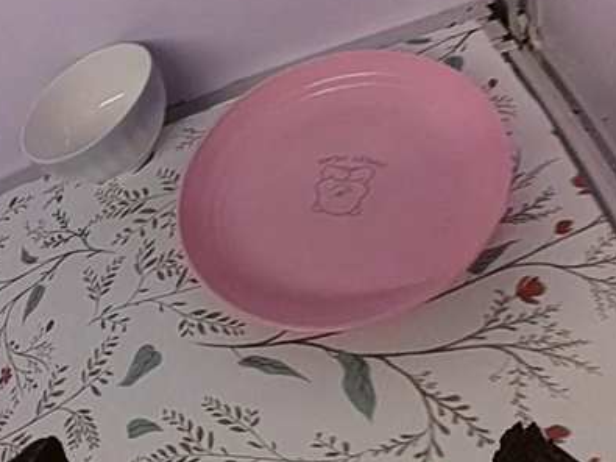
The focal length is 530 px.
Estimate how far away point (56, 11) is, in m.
0.369
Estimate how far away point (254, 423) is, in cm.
25.3
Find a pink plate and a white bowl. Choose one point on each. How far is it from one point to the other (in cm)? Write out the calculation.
Pink plate: at (343, 194), depth ≈ 31.2 cm
White bowl: at (111, 138), depth ≈ 33.4 cm
Gap across the image ≈ 15.2 cm
Depth gap = 33.4 − 31.2 = 2.2 cm
Straight-line distance = √(gap across the image² + depth gap²) = √(15.2² + 2.2²) = 15.4 cm
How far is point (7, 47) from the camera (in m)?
0.383
